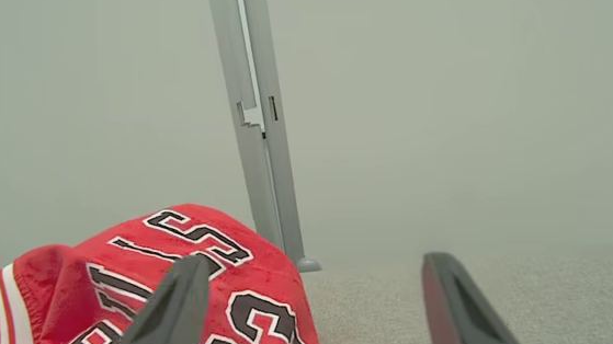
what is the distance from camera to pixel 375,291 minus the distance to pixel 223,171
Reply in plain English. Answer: Looks like -0.353 metres.
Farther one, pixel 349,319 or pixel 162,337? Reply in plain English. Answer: That's pixel 349,319.
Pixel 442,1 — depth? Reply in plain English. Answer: It's about 0.743 metres away.
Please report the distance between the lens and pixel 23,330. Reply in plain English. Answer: I'd say 0.288 metres.
